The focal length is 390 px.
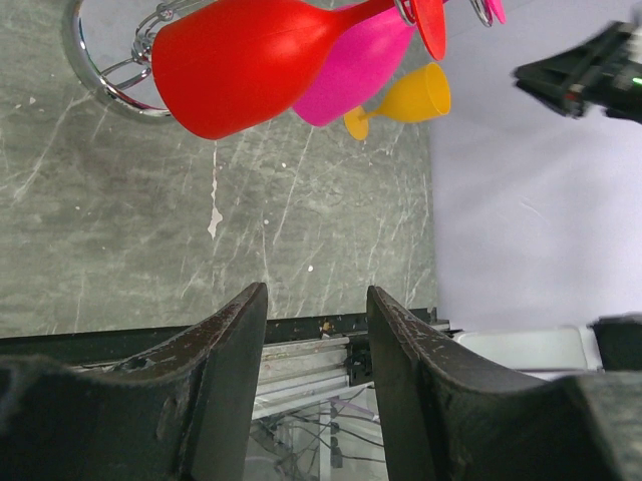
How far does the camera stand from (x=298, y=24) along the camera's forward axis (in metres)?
0.218

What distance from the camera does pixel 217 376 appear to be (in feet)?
0.271

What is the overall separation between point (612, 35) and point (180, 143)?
0.537m

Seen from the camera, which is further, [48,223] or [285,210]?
[285,210]

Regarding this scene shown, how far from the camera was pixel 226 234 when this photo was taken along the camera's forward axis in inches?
19.42

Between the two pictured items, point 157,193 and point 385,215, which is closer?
point 157,193

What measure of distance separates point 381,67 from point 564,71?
1.098 ft

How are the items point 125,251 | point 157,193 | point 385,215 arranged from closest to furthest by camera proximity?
point 125,251, point 157,193, point 385,215

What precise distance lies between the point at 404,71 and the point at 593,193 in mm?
471

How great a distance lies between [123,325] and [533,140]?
2.781ft

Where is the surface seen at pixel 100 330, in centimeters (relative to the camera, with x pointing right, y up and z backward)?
(-21.3, -8.5, -37.7)

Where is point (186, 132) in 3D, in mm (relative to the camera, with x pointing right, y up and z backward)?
(-159, 131, -464)

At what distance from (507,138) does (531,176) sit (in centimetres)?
10.5

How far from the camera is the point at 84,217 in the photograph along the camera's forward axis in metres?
0.375

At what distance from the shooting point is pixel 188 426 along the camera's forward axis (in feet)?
0.228

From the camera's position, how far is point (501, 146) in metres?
0.878

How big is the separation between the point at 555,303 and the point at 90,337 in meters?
0.813

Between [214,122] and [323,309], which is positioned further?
[323,309]

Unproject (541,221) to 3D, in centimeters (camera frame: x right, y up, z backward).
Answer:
(46.3, 4.4, -81.3)

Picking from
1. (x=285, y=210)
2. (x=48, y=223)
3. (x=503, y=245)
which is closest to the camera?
(x=48, y=223)

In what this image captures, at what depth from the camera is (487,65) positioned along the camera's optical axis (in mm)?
919

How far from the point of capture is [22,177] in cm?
34.0

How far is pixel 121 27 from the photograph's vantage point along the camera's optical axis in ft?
1.306
